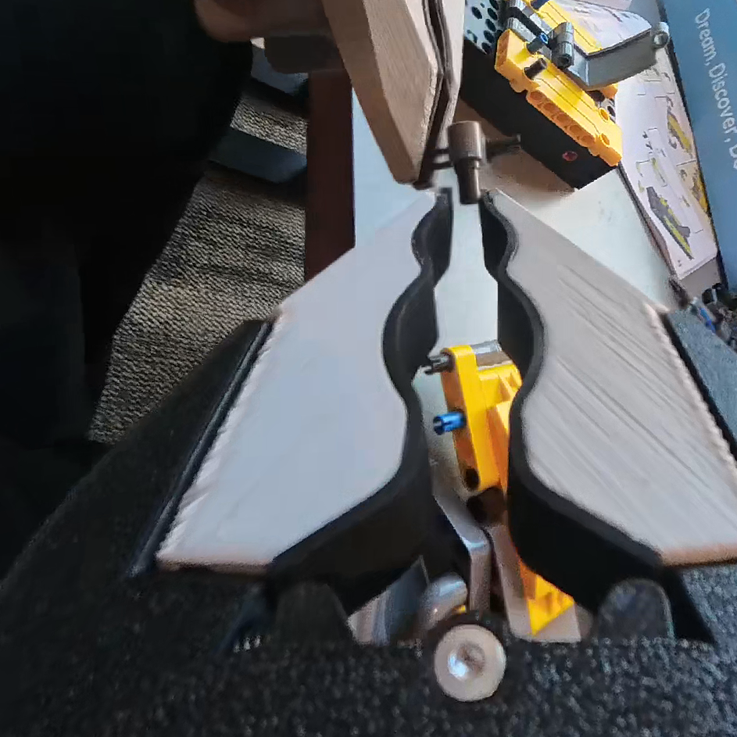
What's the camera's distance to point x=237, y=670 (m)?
The depth is 0.06 m.
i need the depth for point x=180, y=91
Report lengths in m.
Depth: 0.36 m.
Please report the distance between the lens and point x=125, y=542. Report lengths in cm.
It's roughly 7 cm from the lens.
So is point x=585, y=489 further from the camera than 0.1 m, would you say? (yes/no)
No.
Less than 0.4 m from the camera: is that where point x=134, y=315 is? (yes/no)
No.
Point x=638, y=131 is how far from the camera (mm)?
It's roughly 335 mm from the lens.
